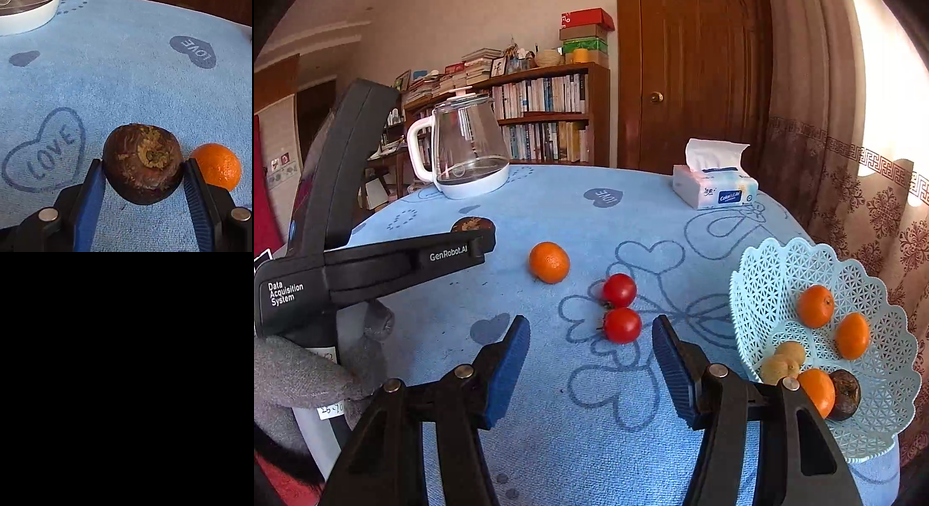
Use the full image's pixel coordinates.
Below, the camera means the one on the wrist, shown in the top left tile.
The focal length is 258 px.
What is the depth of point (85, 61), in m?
0.271
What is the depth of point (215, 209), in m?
0.081
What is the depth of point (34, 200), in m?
0.150
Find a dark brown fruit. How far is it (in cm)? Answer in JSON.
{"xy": [142, 169], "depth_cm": 11.2}
